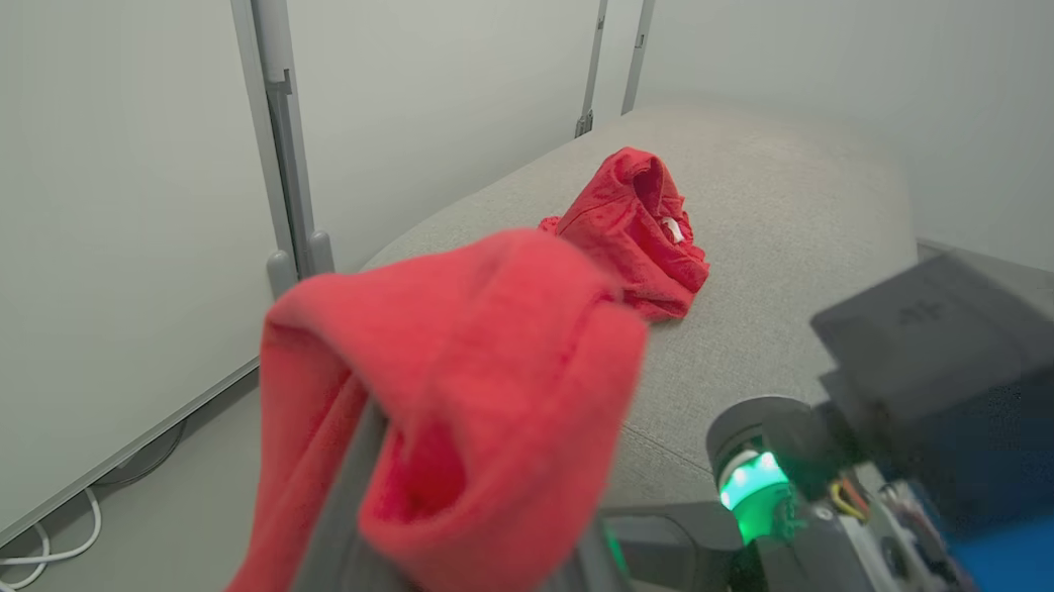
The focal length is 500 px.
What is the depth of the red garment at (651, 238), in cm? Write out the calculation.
True size ~ 13.8 cm
Endpoints: (588, 184), (703, 283)
Apparent size = sqrt((703 - 588)**2 + (283 - 184)**2) = 152 px
Depth = focal length * true size / apparent size = 500 * 13.8 / 152 = 45.4 cm
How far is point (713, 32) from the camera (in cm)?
124.0
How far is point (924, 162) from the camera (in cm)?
108.4
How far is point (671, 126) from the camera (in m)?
0.96
